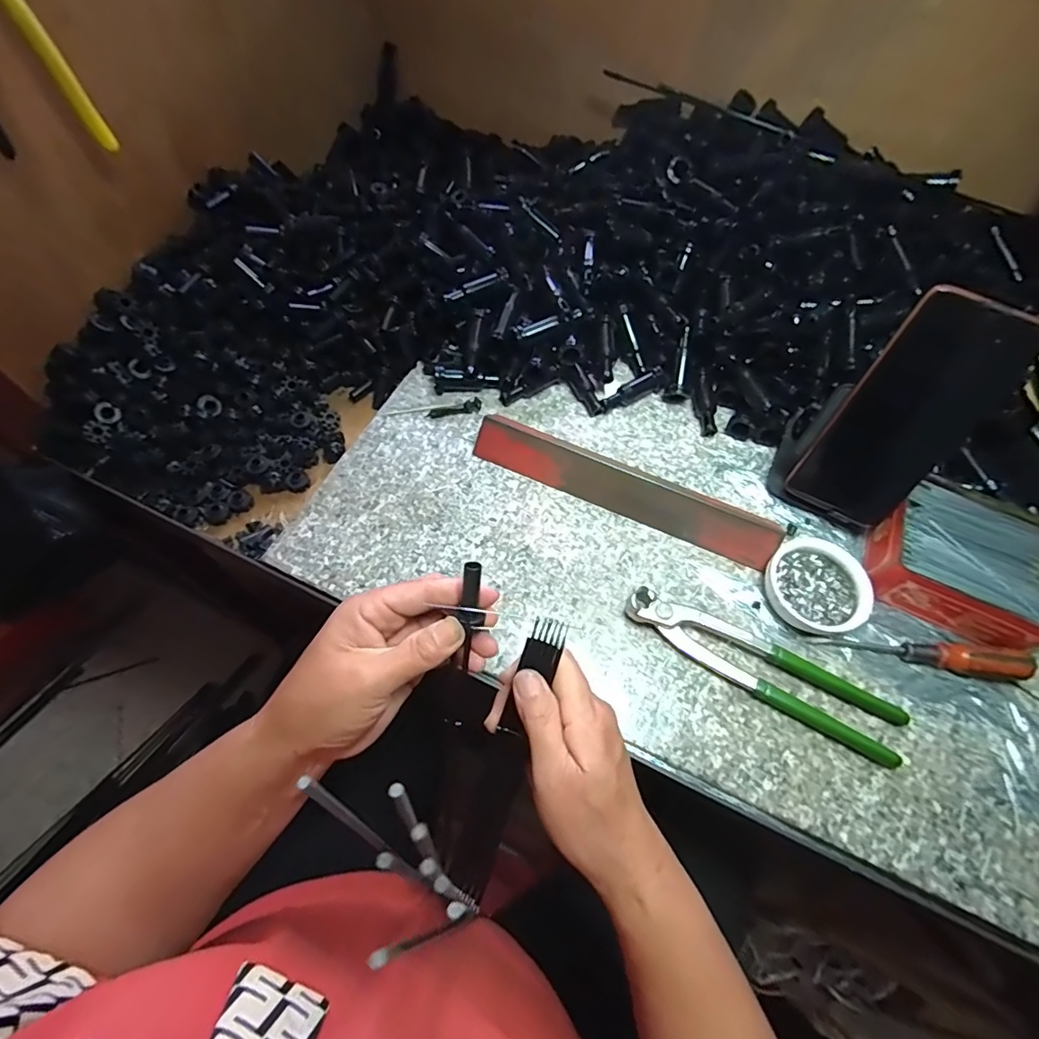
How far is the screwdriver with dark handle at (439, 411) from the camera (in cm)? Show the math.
Edge pixels: (385, 416), (481, 399)
Real size ~ 8.8 cm
Size in pixels = sqrt((481 - 385)**2 + (416 - 399)**2) = 97 px
Focal length ~ 510 px
Depth = focal length * real size / size in pixels = 510 * 8.8 / 97 = 46.3 cm
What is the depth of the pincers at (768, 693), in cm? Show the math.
Edge pixels: (623, 609), (900, 755)
Real size ~ 22.1 cm
Size in pixels = sqrt((900 - 623)**2 + (755 - 609)**2) = 313 px
Depth = focal length * real size / size in pixels = 510 * 22.1 / 313 = 36.0 cm
